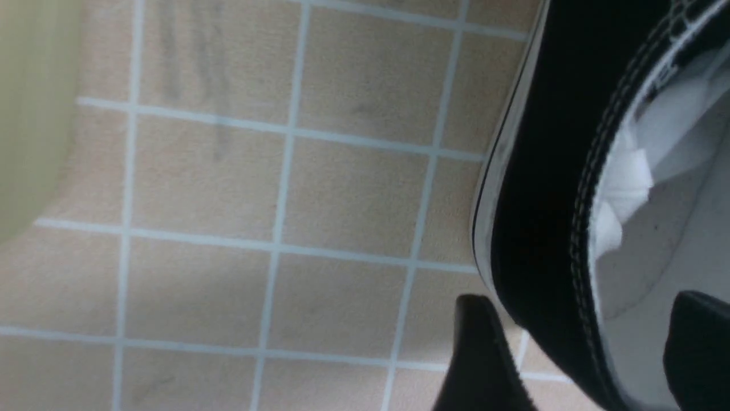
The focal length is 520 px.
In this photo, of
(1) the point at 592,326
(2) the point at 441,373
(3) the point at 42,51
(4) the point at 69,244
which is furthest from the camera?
(2) the point at 441,373

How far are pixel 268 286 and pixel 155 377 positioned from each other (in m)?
0.05

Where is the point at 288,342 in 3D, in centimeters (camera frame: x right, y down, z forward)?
(-3.2, 4.7, 18.9)

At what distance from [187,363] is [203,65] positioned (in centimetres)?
10.4

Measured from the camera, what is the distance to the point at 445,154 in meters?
0.18

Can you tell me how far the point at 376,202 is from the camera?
0.18 meters

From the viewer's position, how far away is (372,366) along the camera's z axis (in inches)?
7.68

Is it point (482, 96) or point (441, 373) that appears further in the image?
point (441, 373)

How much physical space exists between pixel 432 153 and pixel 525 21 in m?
0.05

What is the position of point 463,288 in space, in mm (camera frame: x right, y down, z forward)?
(32, 27, 190)

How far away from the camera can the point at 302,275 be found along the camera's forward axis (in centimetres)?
18.3

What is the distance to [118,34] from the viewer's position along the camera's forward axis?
0.524 feet

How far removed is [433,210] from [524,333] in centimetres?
6.0

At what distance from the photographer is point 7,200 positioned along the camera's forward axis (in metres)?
0.17

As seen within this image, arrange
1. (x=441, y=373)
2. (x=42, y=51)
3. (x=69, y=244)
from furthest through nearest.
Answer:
(x=441, y=373), (x=69, y=244), (x=42, y=51)

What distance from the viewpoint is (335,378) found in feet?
0.64

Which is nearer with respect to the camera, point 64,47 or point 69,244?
point 64,47

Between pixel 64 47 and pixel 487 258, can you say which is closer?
pixel 64 47

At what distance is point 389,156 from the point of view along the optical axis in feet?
0.58

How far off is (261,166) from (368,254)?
1.89 inches

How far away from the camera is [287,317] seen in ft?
0.61

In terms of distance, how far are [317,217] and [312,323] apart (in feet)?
0.13

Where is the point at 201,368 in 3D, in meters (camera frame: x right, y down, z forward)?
(-0.063, 0.056, 0.189)
